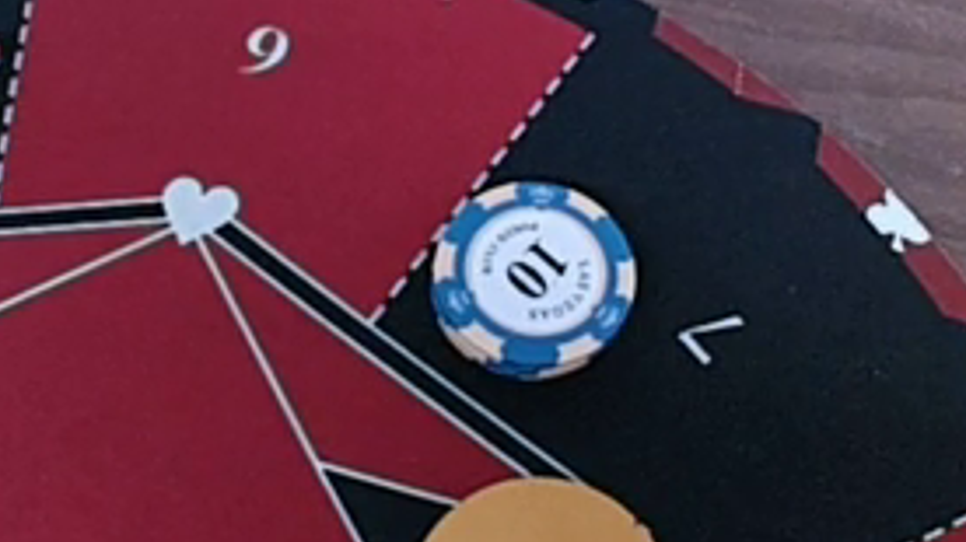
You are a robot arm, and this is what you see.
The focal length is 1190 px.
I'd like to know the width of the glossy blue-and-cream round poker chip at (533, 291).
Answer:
4.0cm wide.
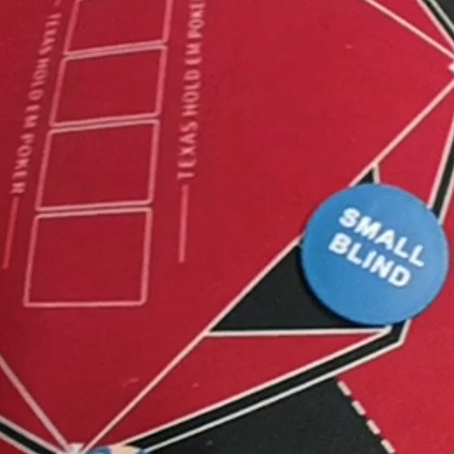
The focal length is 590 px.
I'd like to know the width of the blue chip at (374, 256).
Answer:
4.8cm wide.
